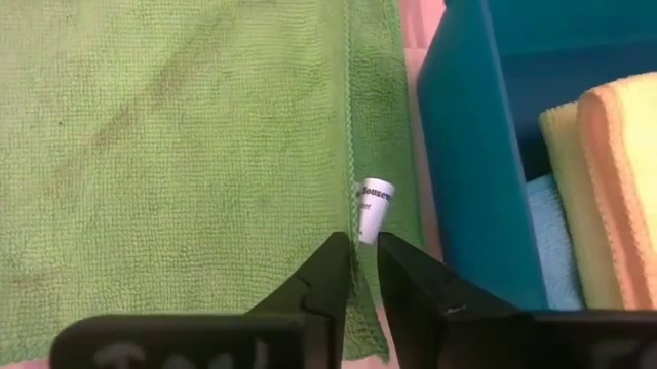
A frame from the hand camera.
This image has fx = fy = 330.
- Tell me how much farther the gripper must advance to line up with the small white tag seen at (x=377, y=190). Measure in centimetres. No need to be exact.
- About 2 centimetres.
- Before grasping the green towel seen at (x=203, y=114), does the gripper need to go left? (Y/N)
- Y.
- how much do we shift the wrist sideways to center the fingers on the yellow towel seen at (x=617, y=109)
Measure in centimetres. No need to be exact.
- 8 centimetres right.
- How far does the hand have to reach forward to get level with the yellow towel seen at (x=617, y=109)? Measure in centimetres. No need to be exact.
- About 1 centimetre.
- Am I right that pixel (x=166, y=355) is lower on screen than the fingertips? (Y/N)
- Y.
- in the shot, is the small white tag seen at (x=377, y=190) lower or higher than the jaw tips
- In the shot, the small white tag seen at (x=377, y=190) appears higher than the jaw tips.
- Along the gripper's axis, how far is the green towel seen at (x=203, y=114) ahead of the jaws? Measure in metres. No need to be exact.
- About 0.04 metres.
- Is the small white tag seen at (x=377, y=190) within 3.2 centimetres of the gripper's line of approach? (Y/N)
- Y.
